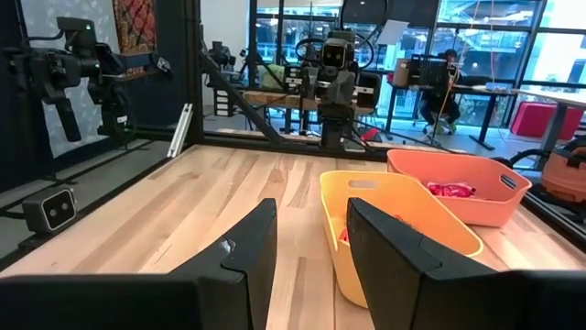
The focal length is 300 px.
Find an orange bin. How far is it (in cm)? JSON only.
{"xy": [501, 186], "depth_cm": 51.6}
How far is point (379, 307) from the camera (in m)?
0.08
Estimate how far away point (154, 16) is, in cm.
287.7
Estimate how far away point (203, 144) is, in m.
0.81
